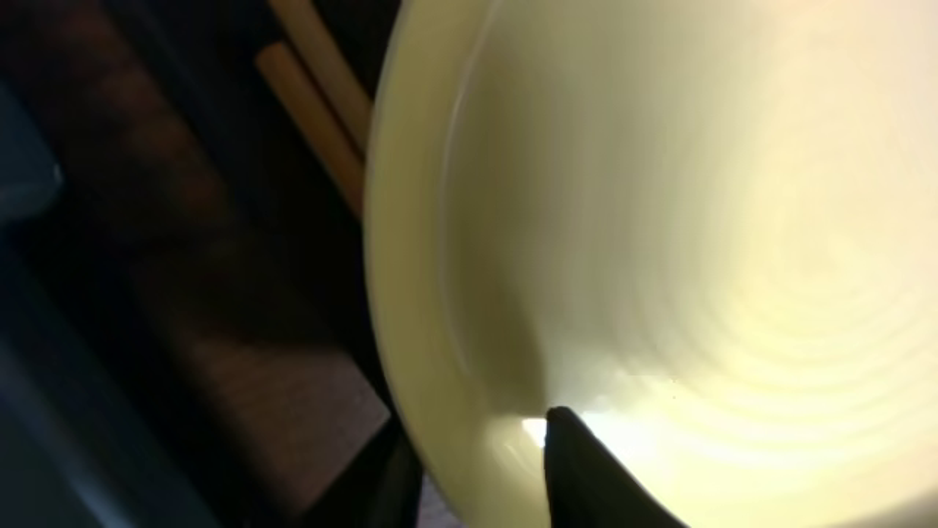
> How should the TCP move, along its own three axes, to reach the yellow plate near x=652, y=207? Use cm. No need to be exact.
right by 4 cm; up by 4 cm; forward by 2 cm
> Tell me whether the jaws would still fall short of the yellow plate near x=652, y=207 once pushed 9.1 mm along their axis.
yes
